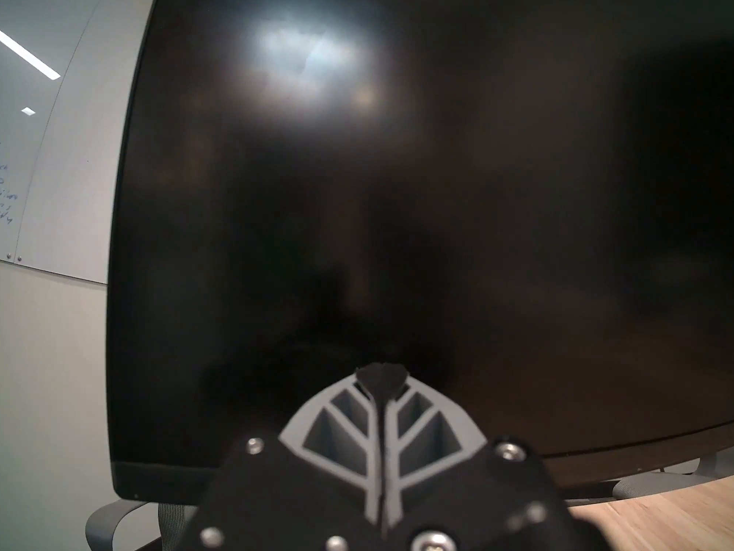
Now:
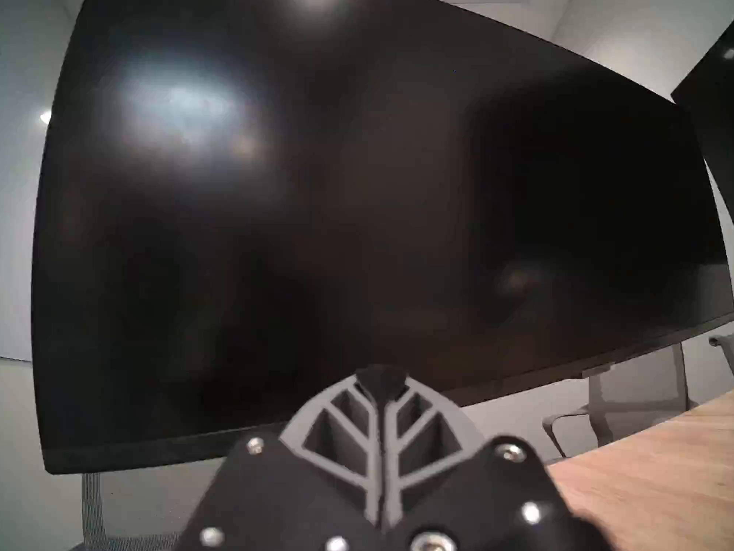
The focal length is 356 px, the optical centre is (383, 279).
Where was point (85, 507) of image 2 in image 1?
hidden
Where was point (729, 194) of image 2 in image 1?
out of view
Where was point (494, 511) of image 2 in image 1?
on the gripper
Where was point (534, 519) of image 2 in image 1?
on the gripper
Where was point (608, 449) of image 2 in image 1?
out of view
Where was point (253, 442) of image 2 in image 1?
on the gripper
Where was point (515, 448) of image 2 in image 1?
on the gripper
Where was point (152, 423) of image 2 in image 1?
hidden
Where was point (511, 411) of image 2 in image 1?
hidden
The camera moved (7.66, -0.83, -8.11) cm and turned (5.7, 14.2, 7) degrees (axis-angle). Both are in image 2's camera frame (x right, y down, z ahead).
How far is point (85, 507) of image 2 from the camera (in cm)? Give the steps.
Match in image 1: hidden, so can't triangulate
Depth by eye ~ 66.1 cm
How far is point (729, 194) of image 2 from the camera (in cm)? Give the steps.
Match in image 1: out of view, so can't triangulate
Depth by eye ~ 117.6 cm
